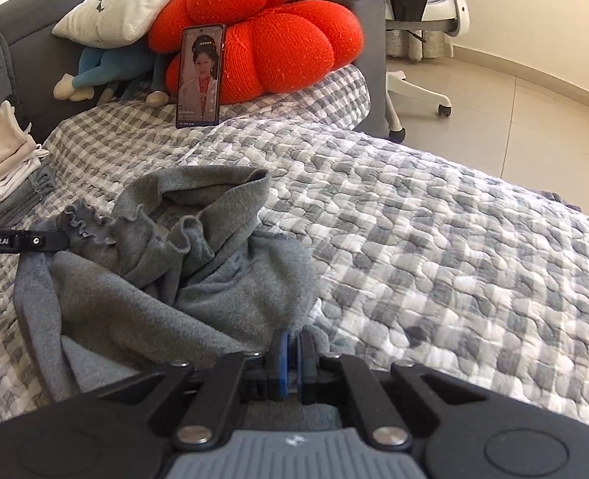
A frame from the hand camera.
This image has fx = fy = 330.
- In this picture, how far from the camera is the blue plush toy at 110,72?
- Approximately 56.3 cm.
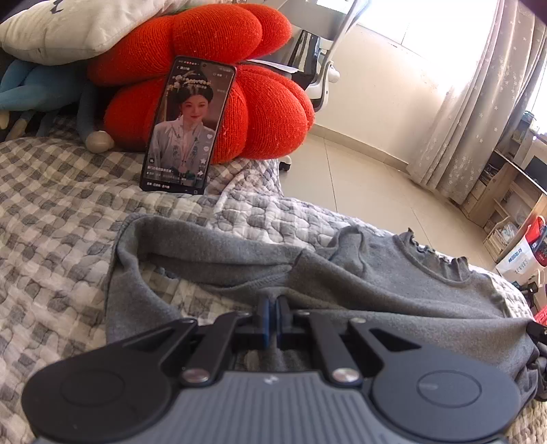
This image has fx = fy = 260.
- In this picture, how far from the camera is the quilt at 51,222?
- Approximately 18.8 cm.
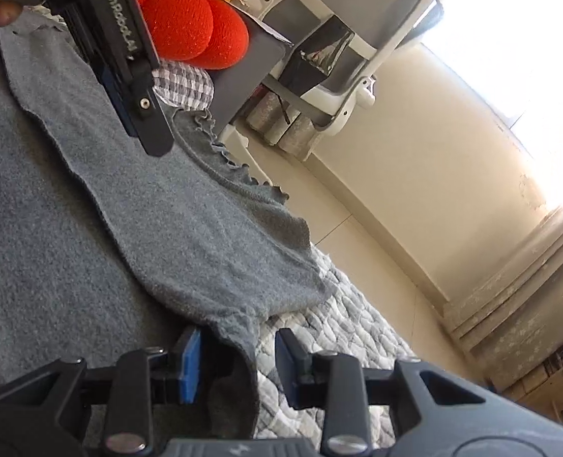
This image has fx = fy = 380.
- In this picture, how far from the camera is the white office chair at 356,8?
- Approximately 94.5 cm.
